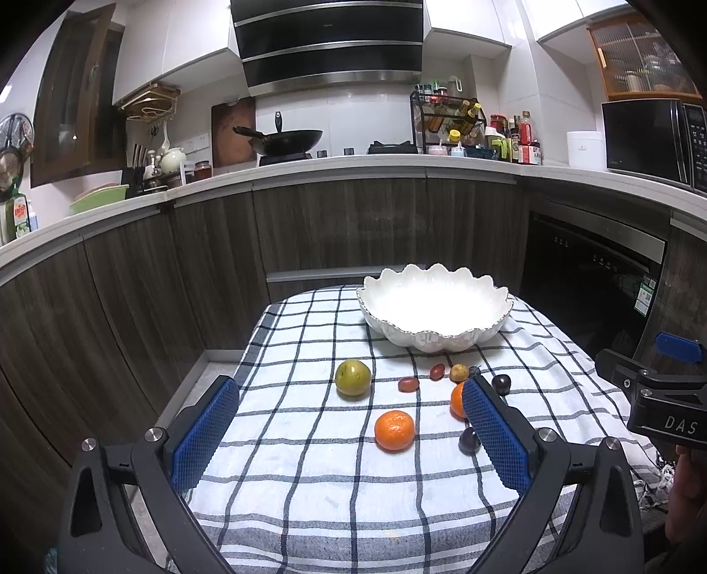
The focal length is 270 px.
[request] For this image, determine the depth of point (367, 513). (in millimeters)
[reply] 192 mm
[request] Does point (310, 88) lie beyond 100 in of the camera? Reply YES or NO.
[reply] NO
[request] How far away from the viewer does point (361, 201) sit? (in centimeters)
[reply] 85.1 cm
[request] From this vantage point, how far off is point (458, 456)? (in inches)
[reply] 9.4 in
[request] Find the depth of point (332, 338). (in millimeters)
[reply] 473 mm
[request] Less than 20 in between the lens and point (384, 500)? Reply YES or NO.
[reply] YES
